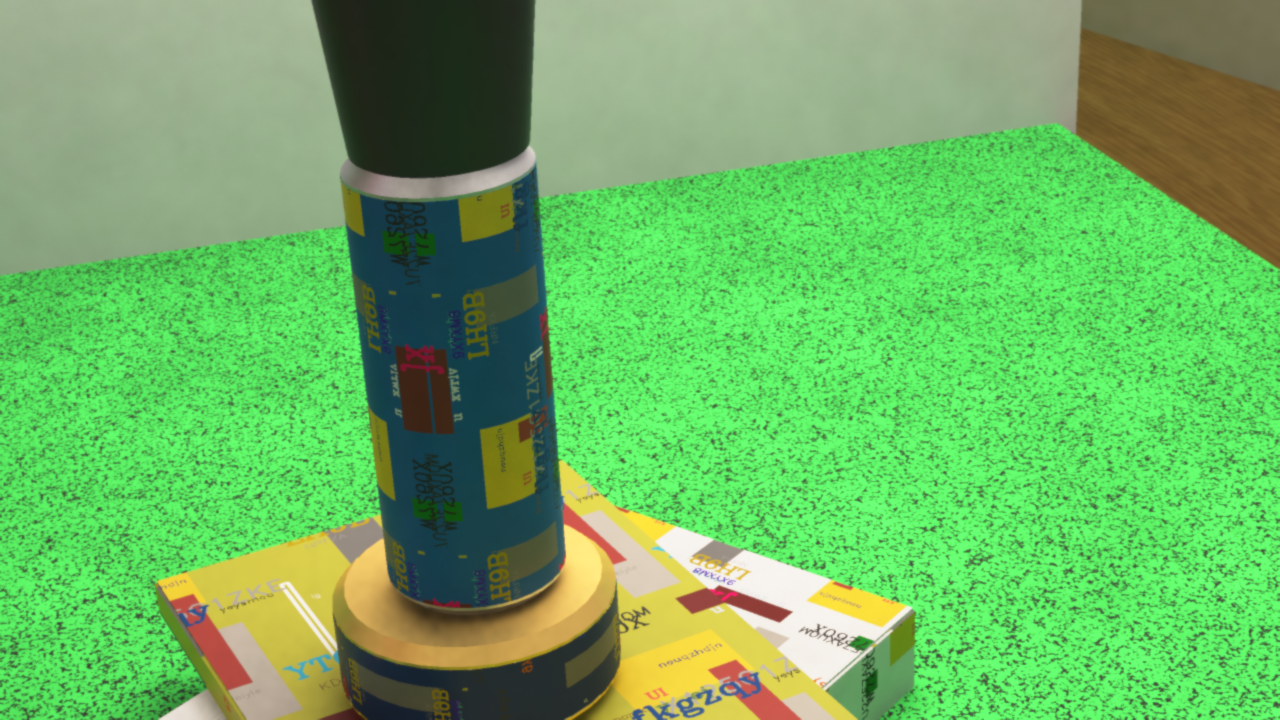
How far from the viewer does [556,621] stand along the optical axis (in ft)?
1.889

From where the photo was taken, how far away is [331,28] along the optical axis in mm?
513

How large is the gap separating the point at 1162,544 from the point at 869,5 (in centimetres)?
45.8

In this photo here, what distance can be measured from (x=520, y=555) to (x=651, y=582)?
0.095 meters

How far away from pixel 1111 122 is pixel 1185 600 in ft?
10.617

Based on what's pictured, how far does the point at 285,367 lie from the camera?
36.39 inches

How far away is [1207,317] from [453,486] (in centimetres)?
48.4

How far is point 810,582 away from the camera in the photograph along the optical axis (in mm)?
677

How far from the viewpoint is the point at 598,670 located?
590 millimetres

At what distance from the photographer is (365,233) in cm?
53.4

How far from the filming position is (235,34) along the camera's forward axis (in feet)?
3.366

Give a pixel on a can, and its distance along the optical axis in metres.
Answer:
[458,382], 0.545 metres

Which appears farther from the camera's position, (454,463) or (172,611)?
(172,611)

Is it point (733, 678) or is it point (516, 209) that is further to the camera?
point (733, 678)

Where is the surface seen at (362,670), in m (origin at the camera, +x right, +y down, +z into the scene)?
(-0.080, 0.090, 0.581)

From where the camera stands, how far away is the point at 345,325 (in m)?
0.964

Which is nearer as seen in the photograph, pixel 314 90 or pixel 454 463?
pixel 454 463

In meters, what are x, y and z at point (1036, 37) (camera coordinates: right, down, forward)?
(0.227, -0.184, 1.150)
